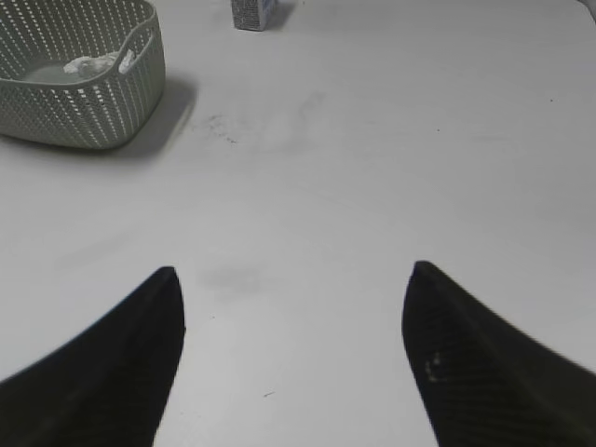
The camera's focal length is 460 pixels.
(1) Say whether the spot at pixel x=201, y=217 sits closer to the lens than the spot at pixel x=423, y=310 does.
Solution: no
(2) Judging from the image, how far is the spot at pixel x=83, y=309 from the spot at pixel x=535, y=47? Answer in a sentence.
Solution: They're about 54.7 centimeters apart.
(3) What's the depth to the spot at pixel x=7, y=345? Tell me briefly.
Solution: Looks like 34.1 centimeters.
